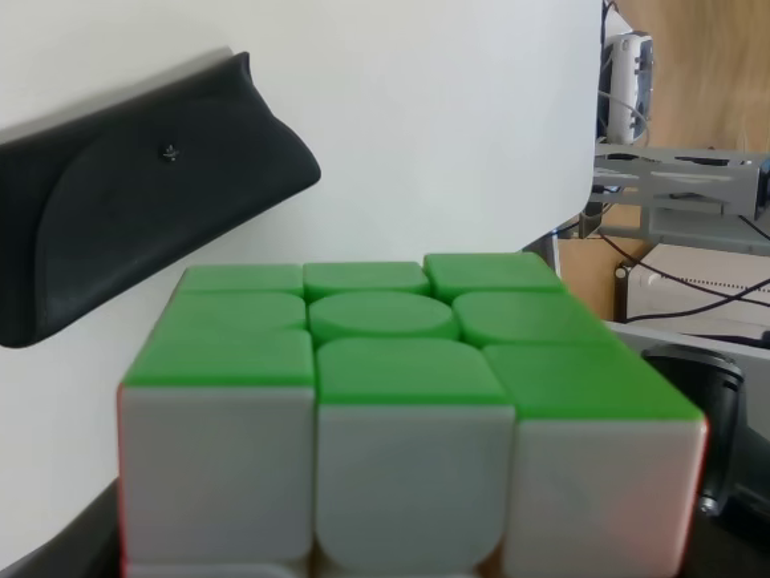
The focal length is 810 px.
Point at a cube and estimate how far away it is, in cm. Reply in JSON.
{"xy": [406, 437], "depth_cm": 7.2}
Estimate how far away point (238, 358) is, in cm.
7.8
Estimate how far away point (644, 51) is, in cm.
130.5
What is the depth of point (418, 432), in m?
0.072
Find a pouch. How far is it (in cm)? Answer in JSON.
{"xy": [120, 199], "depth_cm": 32.3}
